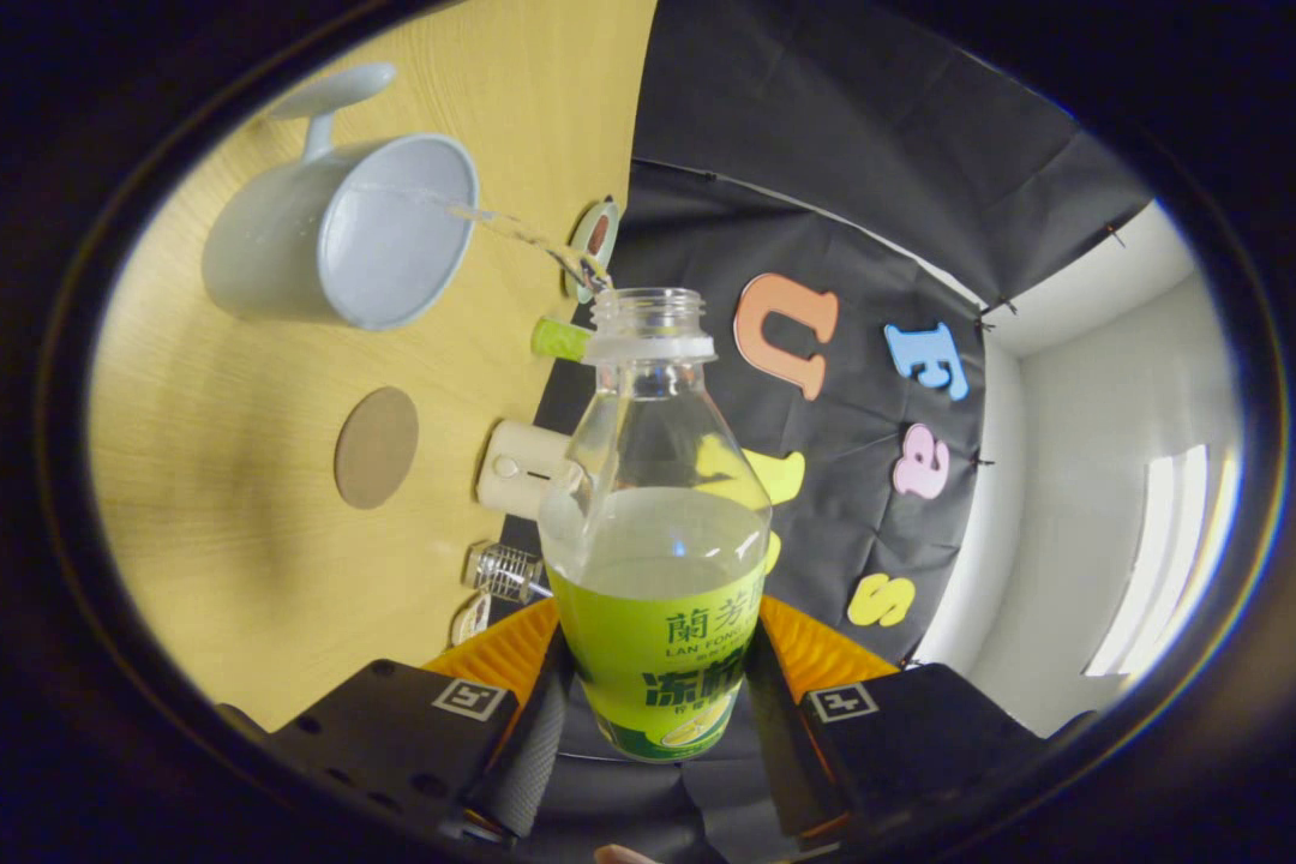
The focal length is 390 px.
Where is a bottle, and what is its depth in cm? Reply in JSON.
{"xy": [658, 508], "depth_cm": 8.6}
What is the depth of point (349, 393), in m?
0.215
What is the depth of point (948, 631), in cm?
101.8
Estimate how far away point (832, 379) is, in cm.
90.7
